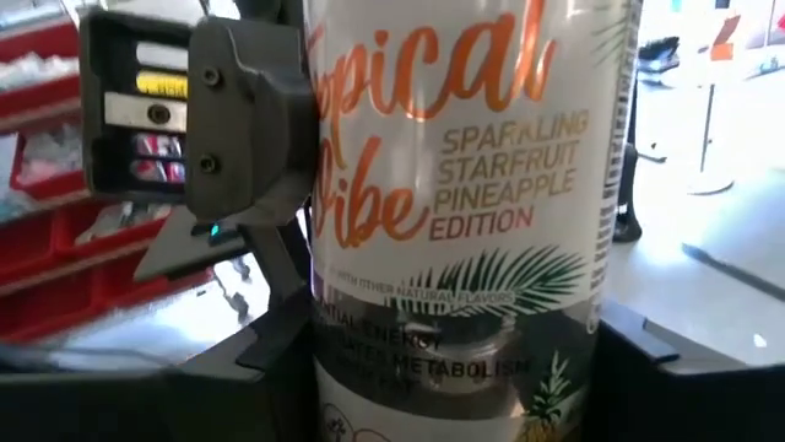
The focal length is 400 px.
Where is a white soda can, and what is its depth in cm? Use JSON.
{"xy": [472, 87], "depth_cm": 5.4}
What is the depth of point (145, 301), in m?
2.18
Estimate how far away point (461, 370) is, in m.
0.06
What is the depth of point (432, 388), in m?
0.06
